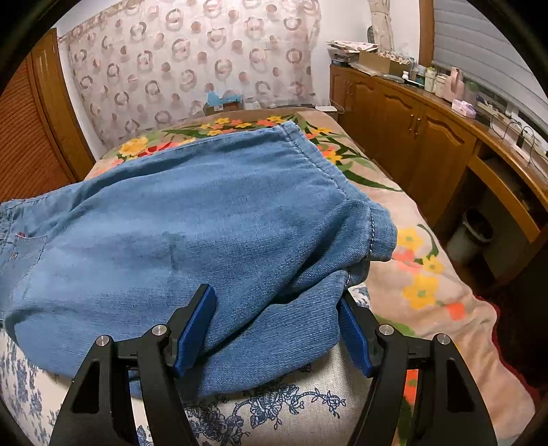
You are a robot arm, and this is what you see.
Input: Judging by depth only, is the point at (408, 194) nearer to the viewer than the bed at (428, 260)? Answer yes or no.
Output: no
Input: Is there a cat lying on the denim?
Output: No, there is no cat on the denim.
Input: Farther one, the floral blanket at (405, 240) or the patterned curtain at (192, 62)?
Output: patterned curtain
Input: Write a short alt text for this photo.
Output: A blue denim garment lies on flowered bedding, with black gripper fingers in front and wooden cabinets to the right.
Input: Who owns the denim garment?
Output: Can't tell from the photo.
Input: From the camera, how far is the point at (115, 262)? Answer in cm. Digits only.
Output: 14.1
